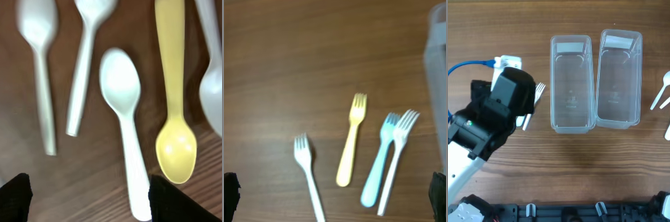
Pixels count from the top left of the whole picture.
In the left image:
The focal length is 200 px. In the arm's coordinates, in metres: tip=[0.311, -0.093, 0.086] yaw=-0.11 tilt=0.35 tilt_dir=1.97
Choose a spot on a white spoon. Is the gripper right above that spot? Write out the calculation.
White spoon: pixel (125, 117)
Going straight down, the gripper lands at: (107, 134)
Error right in the image ~ 0.016 m
Error up in the image ~ 0.018 m
Image right, in the arm's axes = (cos(yaw), sin(yaw)) = (cos(-0.11), sin(-0.11)) = (0.994, -0.110)
Image up, in the arm's axes = (-sin(yaw), cos(yaw)) = (0.110, 0.994)
Move = error right * image right + error up * image up = 0.016 * (0.994, -0.110) + 0.018 * (0.110, 0.994) = (0.018, 0.016) m
New position = tip + move = (0.311, -0.093) + (0.018, 0.016) = (0.329, -0.077) m
Length of the move = sqrt(0.018**2 + 0.016**2) = 0.024 m
Lined up (within 0.02 m)? 0.024 >= 0.02, so no
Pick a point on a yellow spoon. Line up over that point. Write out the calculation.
Yellow spoon: pixel (174, 92)
Going straight down, the gripper lands at: (107, 134)
Error right in the image ~ 0.055 m
Error up in the image ~ 0.040 m
Image right, in the arm's axes = (cos(yaw), sin(yaw)) = (cos(-0.11), sin(-0.11)) = (0.994, -0.110)
Image up, in the arm's axes = (-sin(yaw), cos(yaw)) = (0.110, 0.994)
Move = error right * image right + error up * image up = 0.055 * (0.994, -0.110) + 0.040 * (0.110, 0.994) = (0.059, 0.034) m
New position = tip + move = (0.311, -0.093) + (0.059, 0.034) = (0.370, -0.059) m
Length of the move = sqrt(0.059**2 + 0.034**2) = 0.068 m
Already lined up (within 0.02 m)? 0.068 >= 0.02, so no
